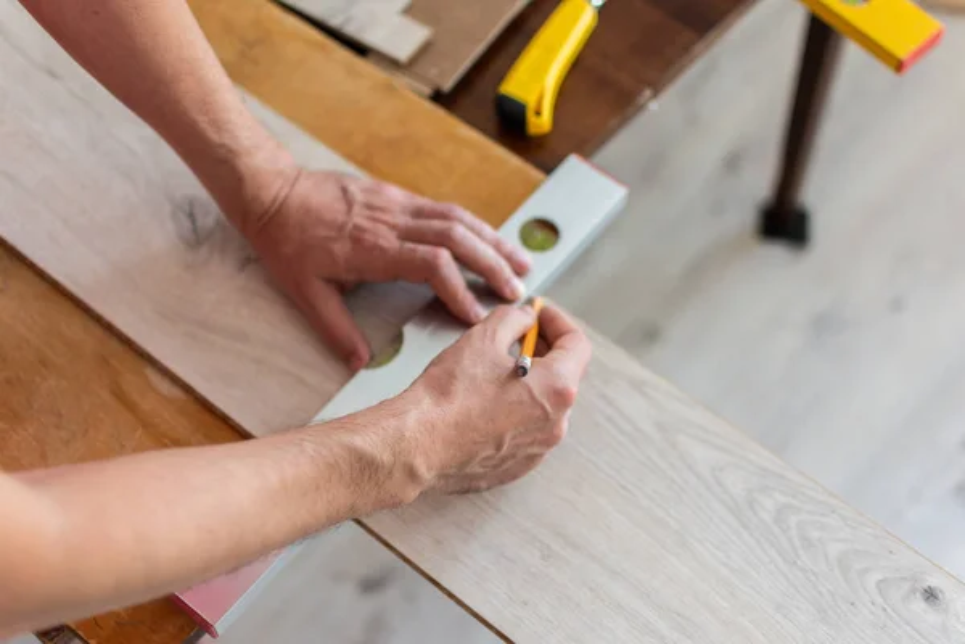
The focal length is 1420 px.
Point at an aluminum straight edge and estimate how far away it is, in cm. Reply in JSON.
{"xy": [436, 329], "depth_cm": 90.7}
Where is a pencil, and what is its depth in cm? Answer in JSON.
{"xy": [529, 342], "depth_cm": 89.2}
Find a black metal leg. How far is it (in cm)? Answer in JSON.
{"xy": [801, 136], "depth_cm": 126.3}
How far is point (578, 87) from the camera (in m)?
1.043
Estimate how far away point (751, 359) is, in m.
1.408
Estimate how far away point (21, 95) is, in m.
0.976
